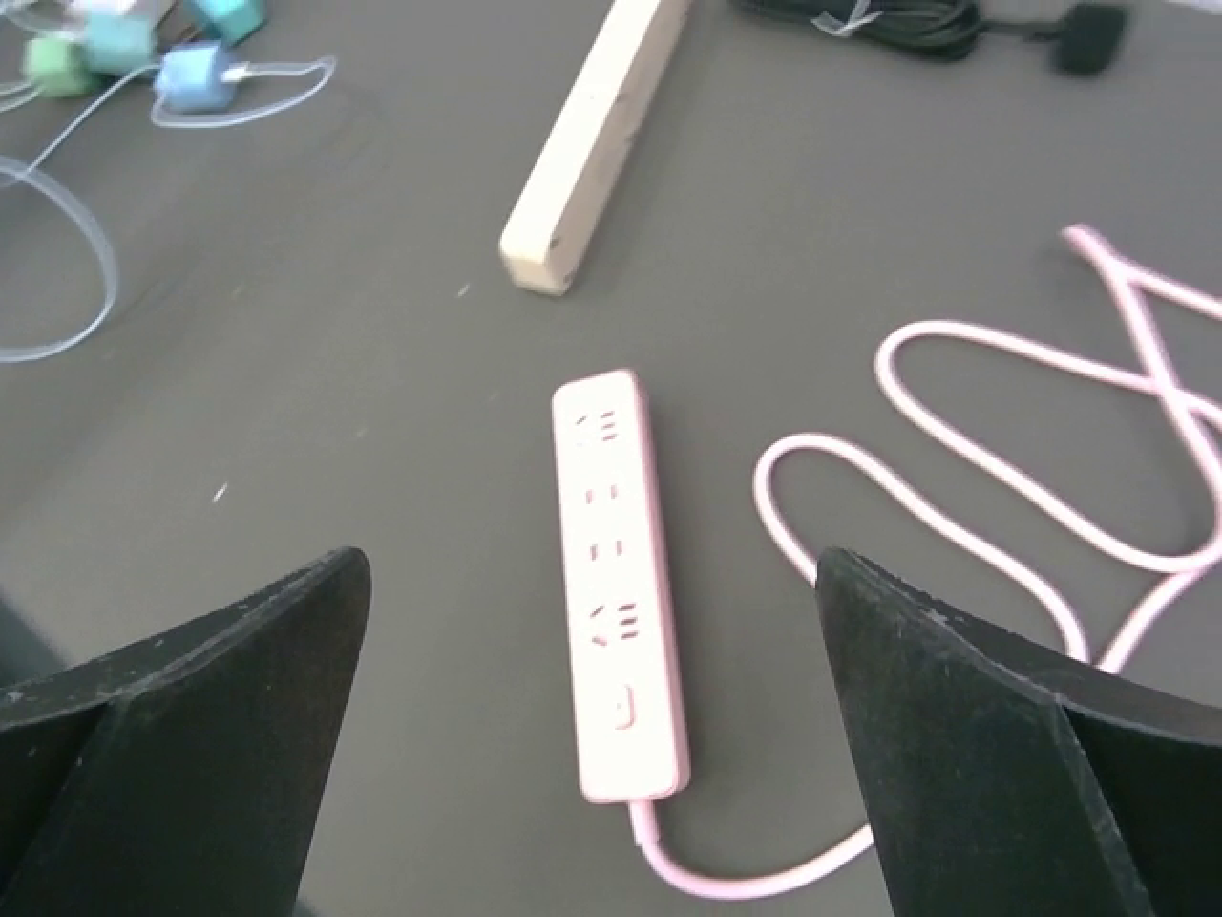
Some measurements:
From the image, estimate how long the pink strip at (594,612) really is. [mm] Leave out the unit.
202
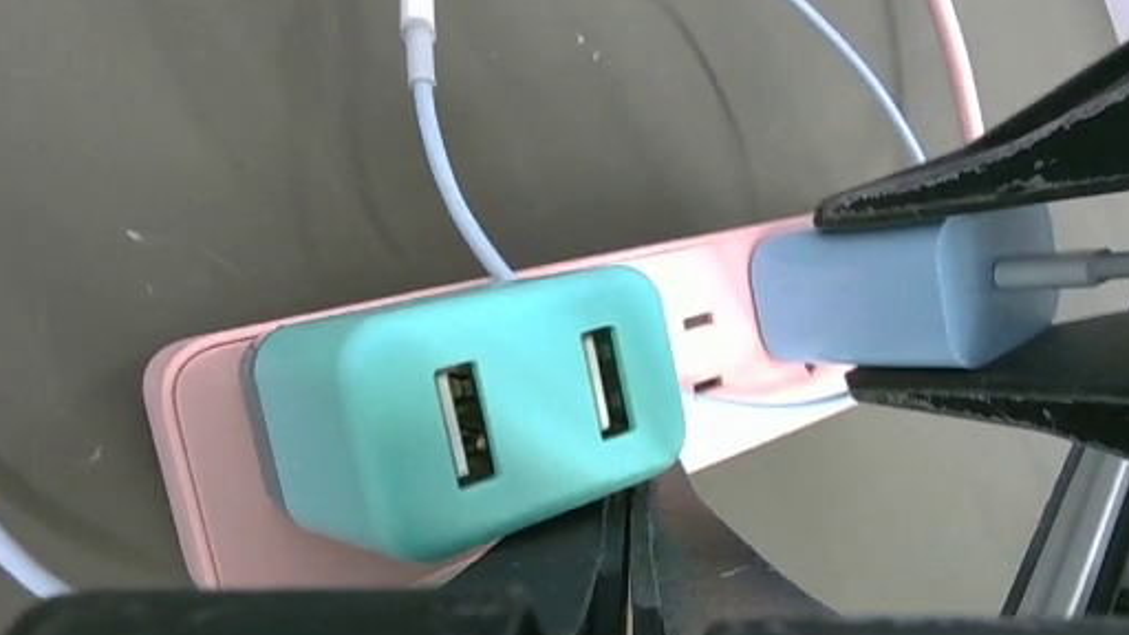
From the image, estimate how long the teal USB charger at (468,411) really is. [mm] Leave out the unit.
51
